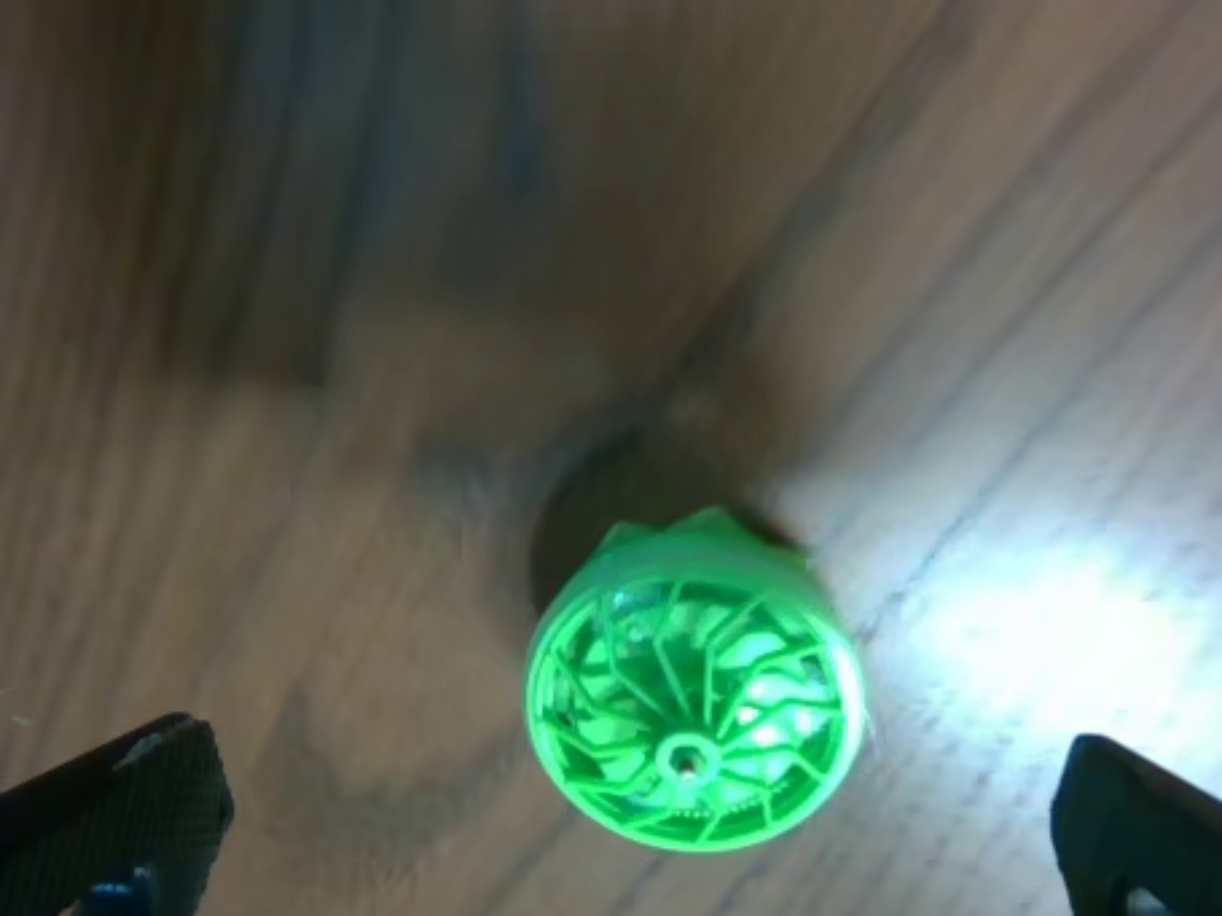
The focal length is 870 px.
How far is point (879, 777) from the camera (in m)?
0.155
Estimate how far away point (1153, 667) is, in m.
0.144
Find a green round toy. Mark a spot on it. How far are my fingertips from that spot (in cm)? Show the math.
Where the fingertips would meet: pixel (624, 800), depth ≈ 9.5 cm
Green round toy: pixel (696, 689), depth ≈ 12.4 cm
Ahead = object depth - fingertip depth = 12.4 - 9.5 = 2.9 cm
Right of the fingertips ≈ 1.0 cm
Down from the fingertips ≈ -0.5 cm
Distance = sqrt(ahead^2 + right^2 + down^2) = sqrt(2.9^2 + 1.0^2 + (-0.5)^2) = 3.1 cm
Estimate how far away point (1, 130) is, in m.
0.137
